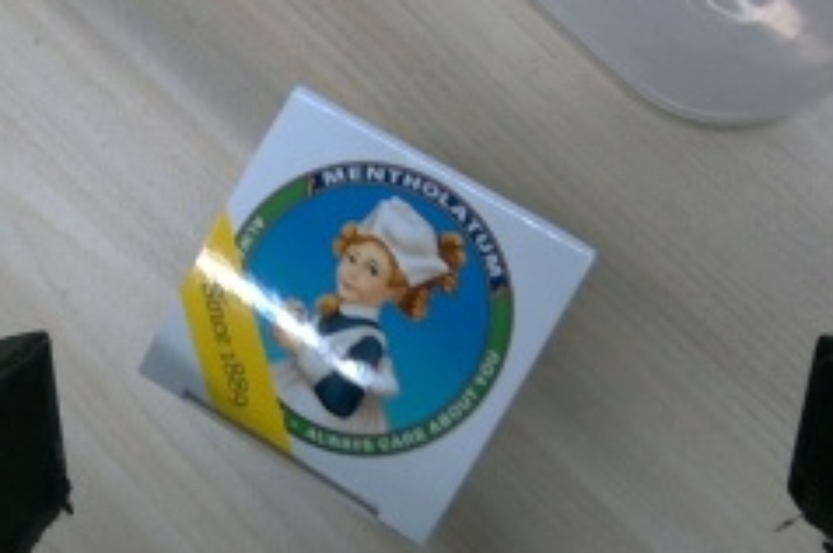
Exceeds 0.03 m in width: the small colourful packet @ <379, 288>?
yes
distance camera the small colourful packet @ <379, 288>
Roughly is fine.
Roughly 0.10 m.
